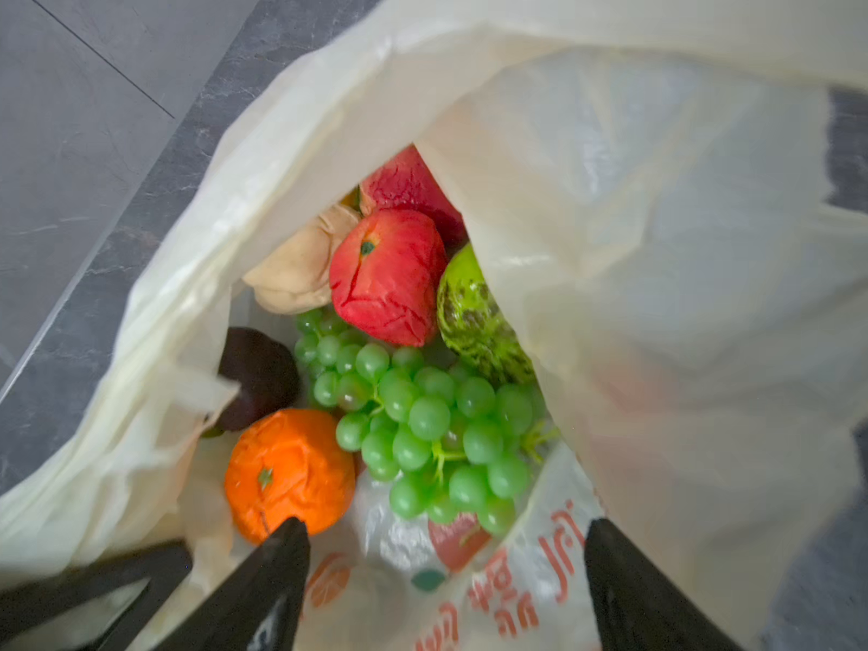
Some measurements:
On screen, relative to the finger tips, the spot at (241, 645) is lower.
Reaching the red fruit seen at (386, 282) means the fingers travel 0.029m to the left, 0.024m up and 0.107m forward.
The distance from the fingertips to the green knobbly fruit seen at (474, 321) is 0.093m.
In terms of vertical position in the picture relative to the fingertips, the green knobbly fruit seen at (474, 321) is further up.
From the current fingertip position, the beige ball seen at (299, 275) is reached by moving 0.083m to the left, 0.018m up and 0.135m forward.
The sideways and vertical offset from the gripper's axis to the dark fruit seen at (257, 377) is 0.117m to the left and 0.042m down.
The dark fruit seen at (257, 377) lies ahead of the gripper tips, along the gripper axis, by 0.128m.
